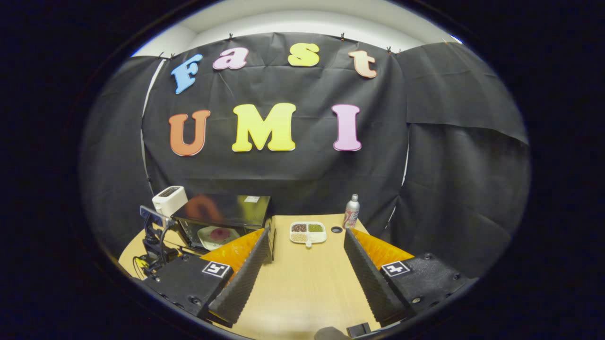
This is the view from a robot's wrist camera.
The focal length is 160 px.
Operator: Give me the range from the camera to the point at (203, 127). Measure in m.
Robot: roughly 0.661 meters
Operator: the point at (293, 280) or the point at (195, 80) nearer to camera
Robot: the point at (293, 280)
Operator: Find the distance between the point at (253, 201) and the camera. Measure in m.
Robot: roughly 0.530 meters
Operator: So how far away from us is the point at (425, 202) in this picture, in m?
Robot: roughly 0.650 meters
